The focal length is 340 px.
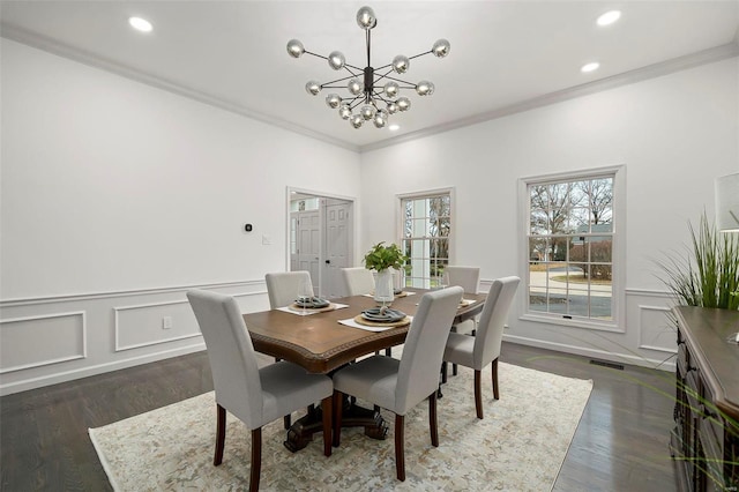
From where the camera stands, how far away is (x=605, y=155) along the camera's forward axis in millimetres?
3633

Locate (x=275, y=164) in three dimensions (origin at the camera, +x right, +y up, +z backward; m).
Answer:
(-1.31, 1.13, -4.69)

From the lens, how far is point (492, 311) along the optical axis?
2346mm

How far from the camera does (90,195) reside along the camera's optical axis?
318 cm

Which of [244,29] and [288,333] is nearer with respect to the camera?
[288,333]

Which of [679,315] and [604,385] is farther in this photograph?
[604,385]

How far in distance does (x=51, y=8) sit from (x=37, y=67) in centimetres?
65

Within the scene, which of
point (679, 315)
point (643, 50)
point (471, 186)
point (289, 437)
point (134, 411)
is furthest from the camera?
point (471, 186)

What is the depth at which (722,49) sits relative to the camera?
300 cm

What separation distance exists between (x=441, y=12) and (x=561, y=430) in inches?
122

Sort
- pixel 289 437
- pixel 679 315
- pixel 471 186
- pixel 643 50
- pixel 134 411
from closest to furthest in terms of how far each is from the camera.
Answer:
pixel 679 315, pixel 289 437, pixel 134 411, pixel 643 50, pixel 471 186

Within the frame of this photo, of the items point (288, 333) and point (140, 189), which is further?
point (140, 189)

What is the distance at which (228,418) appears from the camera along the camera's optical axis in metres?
2.39

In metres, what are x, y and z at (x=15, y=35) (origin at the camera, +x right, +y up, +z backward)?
(-2.91, 1.73, -2.78)

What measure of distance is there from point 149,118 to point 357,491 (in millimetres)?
3894

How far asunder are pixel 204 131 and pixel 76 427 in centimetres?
309

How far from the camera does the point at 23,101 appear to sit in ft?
9.34

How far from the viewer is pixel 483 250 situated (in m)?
4.48

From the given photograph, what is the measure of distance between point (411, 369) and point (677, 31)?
3.52m

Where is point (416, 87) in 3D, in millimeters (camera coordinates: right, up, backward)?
(346, 1173, -2498)

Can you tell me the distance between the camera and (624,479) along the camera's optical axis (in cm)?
180

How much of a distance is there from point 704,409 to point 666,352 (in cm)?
276

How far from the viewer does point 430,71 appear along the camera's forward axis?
342 cm
